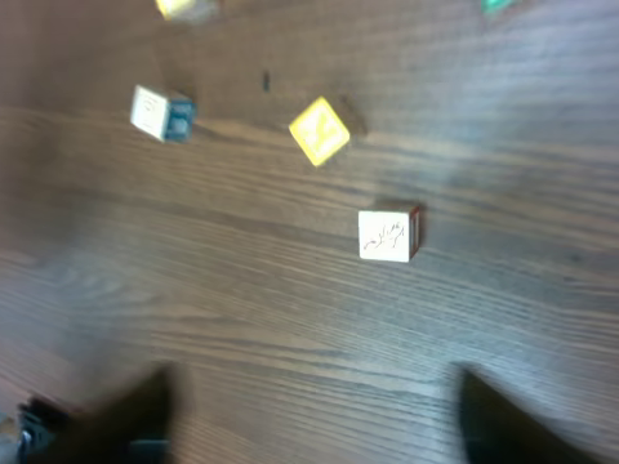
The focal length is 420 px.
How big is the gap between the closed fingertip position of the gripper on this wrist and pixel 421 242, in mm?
191

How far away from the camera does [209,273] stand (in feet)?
1.174

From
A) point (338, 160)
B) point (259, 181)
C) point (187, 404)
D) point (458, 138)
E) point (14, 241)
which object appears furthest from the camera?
point (14, 241)

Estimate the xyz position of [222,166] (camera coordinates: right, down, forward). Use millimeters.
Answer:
(-67, -51, 325)

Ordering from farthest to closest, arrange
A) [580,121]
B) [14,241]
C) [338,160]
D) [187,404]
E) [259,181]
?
[14,241] > [187,404] > [259,181] > [338,160] > [580,121]

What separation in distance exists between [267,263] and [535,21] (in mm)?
232

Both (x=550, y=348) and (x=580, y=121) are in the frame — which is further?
(x=550, y=348)

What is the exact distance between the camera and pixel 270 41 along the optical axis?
0.284 meters

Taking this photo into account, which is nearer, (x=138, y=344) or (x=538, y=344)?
(x=538, y=344)

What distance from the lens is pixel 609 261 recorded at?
225mm

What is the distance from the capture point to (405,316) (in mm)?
287

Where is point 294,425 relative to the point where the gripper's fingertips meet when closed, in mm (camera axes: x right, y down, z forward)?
(-13, 131, 260)

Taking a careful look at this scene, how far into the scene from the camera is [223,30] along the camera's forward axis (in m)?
0.297

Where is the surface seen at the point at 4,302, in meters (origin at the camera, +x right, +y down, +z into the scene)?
(-0.382, 0.088, 0.523)

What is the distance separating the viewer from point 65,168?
1.345 feet

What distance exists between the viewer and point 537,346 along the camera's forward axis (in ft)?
0.829

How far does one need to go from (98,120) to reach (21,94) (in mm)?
112

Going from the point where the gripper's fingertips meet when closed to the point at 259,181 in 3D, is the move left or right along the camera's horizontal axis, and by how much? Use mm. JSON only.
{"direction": "left", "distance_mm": 37}

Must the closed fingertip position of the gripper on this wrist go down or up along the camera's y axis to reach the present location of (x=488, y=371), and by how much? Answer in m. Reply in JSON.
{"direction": "down", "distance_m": 0.056}

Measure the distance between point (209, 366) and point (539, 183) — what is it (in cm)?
30.8

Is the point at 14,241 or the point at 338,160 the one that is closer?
the point at 338,160

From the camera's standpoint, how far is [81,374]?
1.586ft

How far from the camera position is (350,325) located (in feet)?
1.010

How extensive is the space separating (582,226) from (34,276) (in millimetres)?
533

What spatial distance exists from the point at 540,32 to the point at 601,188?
0.290 ft

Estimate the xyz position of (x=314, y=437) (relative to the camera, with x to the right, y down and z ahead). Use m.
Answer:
(0.004, 0.172, 0.349)

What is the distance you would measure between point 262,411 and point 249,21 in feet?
1.032
